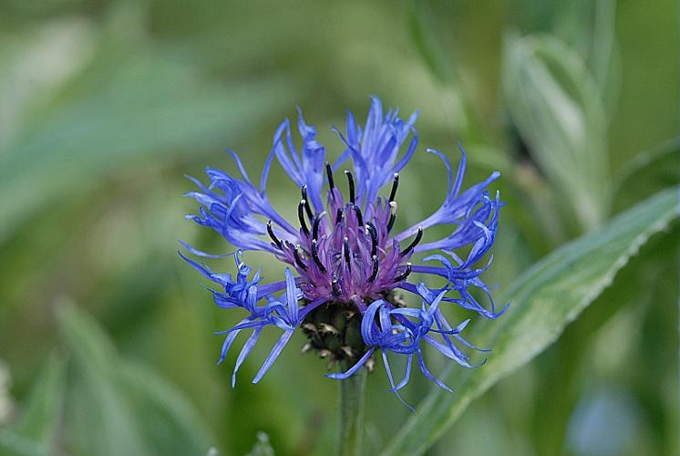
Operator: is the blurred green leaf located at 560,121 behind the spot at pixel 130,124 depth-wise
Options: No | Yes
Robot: No
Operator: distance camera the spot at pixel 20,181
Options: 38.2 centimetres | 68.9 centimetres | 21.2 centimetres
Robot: 38.2 centimetres
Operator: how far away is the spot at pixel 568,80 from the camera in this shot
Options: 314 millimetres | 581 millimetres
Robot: 314 millimetres
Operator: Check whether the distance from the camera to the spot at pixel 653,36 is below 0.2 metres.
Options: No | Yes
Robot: No
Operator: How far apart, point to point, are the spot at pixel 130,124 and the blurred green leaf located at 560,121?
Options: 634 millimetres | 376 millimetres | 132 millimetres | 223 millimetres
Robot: 132 millimetres
